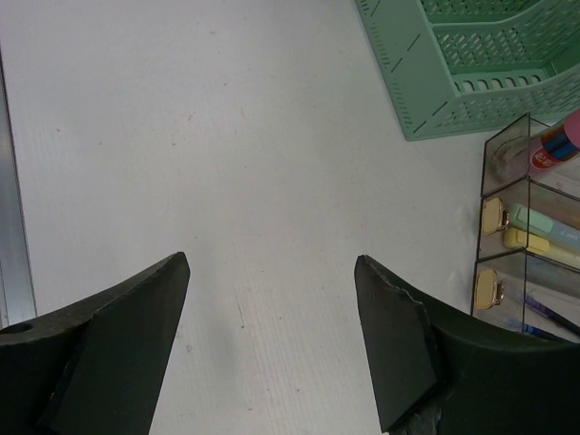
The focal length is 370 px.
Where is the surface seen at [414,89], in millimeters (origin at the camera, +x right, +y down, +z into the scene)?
(130, -134, 391)

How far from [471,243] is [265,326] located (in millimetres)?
246

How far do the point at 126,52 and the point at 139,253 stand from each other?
20.9 cm

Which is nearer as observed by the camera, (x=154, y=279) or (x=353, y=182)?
(x=154, y=279)

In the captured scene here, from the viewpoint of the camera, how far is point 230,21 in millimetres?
423

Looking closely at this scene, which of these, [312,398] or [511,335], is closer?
[511,335]

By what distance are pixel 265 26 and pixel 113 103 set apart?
0.642ft

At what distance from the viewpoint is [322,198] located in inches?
15.02

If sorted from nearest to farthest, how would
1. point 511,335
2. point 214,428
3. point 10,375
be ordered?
point 10,375 → point 511,335 → point 214,428

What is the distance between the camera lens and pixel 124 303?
0.093 m

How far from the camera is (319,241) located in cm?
36.6

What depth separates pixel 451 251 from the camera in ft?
1.316

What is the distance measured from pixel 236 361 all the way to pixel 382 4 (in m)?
0.396

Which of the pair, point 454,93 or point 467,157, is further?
point 467,157

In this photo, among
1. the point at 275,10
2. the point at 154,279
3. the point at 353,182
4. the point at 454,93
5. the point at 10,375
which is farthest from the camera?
the point at 275,10

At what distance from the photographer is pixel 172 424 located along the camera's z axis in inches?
11.29

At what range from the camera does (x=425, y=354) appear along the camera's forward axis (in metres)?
0.077

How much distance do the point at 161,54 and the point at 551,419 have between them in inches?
16.77

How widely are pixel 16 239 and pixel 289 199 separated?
23.7cm

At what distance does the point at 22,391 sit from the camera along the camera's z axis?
57mm

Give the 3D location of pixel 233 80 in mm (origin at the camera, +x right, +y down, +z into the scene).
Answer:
(-61, -146, 399)

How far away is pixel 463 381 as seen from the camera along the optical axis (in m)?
0.062

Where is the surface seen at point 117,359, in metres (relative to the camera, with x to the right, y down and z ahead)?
(-0.042, 0.034, 0.089)
